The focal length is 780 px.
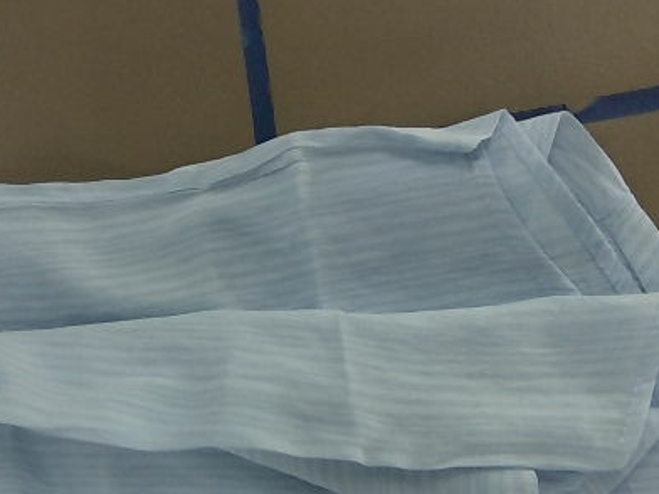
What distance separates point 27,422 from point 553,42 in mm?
262

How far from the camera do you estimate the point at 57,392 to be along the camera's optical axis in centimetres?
32.2

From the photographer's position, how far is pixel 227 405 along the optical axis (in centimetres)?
30.9

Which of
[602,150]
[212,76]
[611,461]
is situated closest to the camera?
[611,461]

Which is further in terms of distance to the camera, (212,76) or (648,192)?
(212,76)

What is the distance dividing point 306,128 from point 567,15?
117 mm

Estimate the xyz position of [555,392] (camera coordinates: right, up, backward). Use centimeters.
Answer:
(8.4, -5.4, -28.5)

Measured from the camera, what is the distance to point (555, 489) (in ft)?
0.932

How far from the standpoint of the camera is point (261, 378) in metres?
0.309

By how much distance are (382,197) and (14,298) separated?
0.556 ft

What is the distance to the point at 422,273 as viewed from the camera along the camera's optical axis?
1.015 ft

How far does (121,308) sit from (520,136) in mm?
182

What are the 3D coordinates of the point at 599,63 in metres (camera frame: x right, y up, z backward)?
(0.108, 0.074, -0.307)

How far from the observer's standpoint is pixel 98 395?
1.050ft

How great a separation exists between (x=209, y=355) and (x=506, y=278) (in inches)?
4.83

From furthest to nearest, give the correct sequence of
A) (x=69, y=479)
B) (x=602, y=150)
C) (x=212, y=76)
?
(x=212, y=76) > (x=69, y=479) > (x=602, y=150)

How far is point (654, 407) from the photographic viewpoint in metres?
0.281

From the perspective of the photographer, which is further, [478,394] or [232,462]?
[232,462]

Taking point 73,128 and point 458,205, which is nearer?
point 458,205

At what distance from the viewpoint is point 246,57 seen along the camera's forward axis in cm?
34.4

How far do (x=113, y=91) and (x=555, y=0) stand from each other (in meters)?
0.198

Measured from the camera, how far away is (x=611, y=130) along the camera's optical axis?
0.991 ft

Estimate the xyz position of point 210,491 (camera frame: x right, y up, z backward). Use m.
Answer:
(-0.047, -0.097, -0.313)
